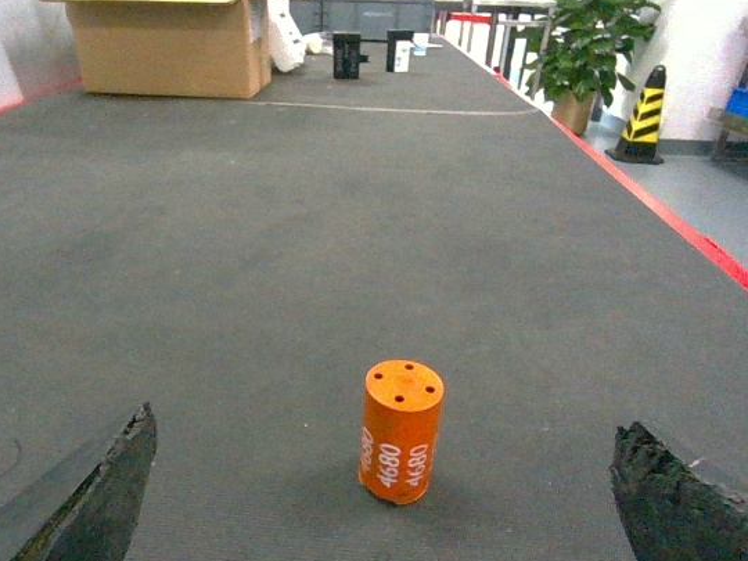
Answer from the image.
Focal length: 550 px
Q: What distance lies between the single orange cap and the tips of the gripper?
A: 21.7 cm
